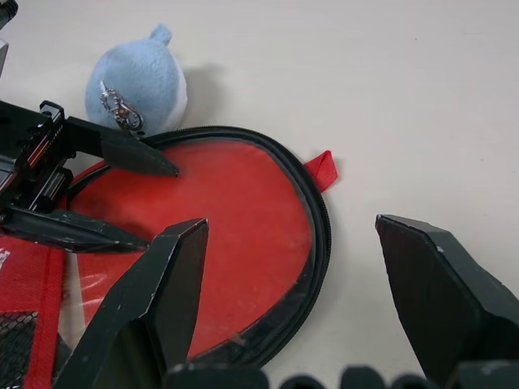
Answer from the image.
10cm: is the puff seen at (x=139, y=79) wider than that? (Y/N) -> N
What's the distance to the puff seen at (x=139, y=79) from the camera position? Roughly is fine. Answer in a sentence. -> Along the camera's viewing axis, the puff seen at (x=139, y=79) is 21cm out.
